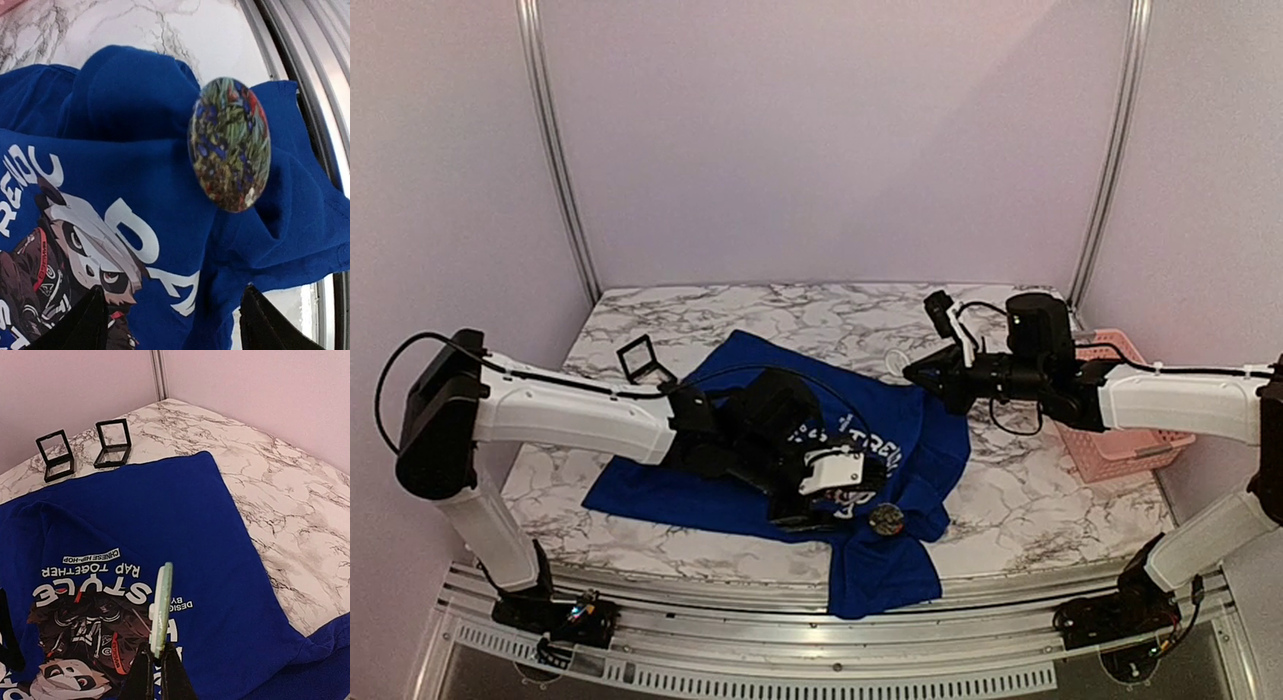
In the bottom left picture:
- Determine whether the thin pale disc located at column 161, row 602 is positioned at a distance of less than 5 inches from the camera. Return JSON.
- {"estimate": true}
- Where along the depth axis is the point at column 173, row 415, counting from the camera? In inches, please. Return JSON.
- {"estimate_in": 25.5}
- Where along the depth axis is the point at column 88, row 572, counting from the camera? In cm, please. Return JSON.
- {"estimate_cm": 31.7}
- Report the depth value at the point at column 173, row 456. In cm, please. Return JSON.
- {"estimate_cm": 49.2}
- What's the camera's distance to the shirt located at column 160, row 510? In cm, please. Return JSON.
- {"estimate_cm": 38.9}
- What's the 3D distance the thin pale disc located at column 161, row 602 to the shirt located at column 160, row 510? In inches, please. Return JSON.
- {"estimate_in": 12.1}
